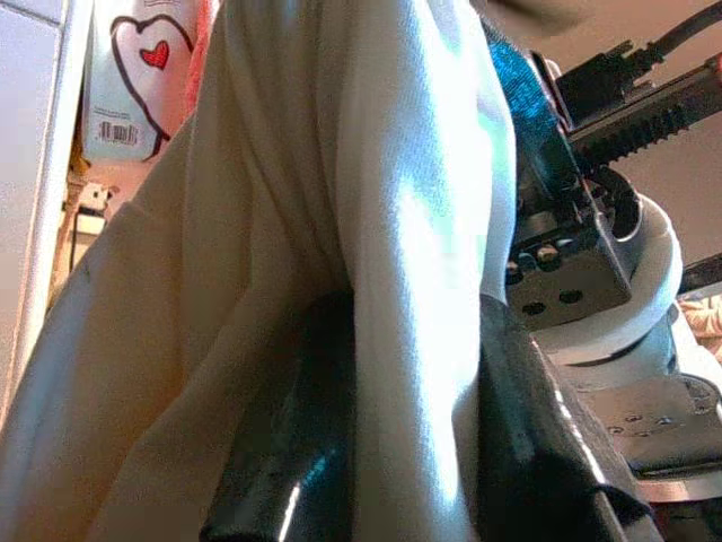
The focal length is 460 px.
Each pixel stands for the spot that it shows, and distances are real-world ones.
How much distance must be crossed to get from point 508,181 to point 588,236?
1.07 inches

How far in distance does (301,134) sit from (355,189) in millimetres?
21

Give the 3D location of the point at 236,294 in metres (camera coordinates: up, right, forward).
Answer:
(-0.005, -0.024, 0.088)

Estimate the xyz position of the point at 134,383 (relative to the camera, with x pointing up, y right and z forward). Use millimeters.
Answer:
(-23, -46, 91)

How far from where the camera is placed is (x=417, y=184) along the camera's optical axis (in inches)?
2.54

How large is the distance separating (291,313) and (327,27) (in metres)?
0.049

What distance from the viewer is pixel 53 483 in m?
0.084

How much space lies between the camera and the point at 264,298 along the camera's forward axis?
0.082 meters

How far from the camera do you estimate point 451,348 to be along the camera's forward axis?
0.200 ft

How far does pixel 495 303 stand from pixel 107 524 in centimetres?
7.6

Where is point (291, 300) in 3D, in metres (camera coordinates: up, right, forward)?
(-0.006, -0.013, 0.082)

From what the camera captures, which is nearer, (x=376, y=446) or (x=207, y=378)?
(x=376, y=446)

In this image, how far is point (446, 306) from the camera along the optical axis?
0.062 metres

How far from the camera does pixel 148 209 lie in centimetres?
10.2

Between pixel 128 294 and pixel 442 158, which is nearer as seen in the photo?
pixel 442 158

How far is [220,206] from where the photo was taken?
8.9 centimetres

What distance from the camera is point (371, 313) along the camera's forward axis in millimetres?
60

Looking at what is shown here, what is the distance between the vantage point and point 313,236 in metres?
0.082

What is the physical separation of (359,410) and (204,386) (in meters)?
0.034

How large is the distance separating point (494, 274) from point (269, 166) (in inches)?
1.82

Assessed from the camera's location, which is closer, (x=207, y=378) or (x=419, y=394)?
(x=419, y=394)
